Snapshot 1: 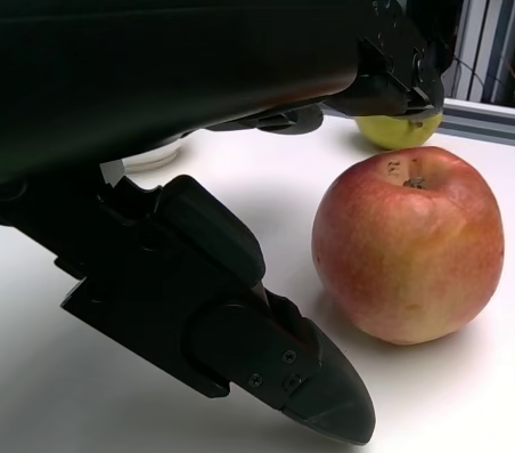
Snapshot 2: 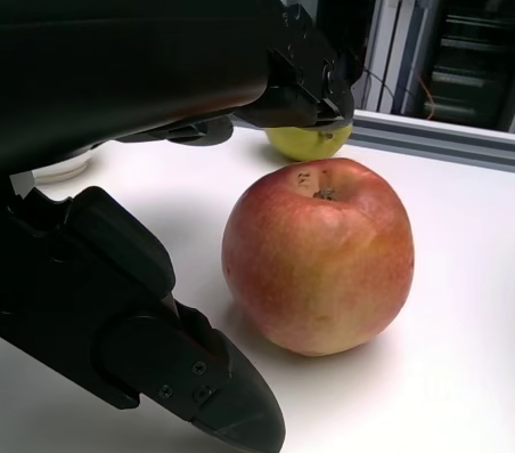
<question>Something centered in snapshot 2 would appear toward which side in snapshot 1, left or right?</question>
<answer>Right.</answer>
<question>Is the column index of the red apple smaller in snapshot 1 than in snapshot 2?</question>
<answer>No.</answer>
